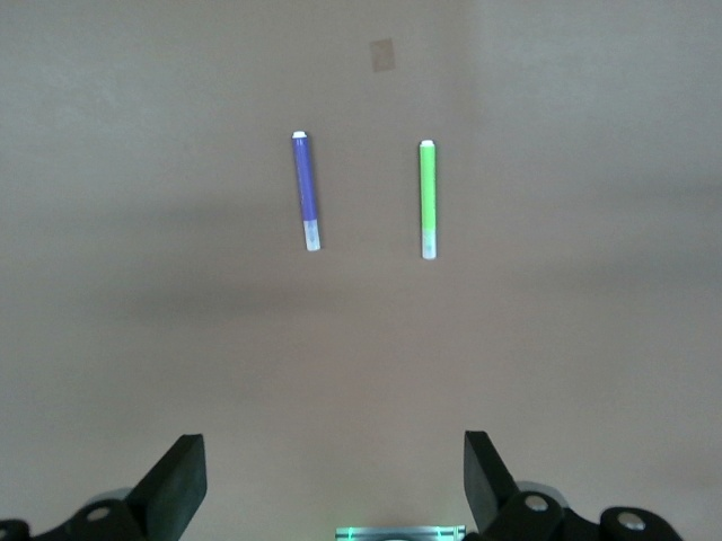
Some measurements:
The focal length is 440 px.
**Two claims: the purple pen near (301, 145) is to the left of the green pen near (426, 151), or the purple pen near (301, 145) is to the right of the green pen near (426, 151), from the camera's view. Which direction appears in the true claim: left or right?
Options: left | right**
left

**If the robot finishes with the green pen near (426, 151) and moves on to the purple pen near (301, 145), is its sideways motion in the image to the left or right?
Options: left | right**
left

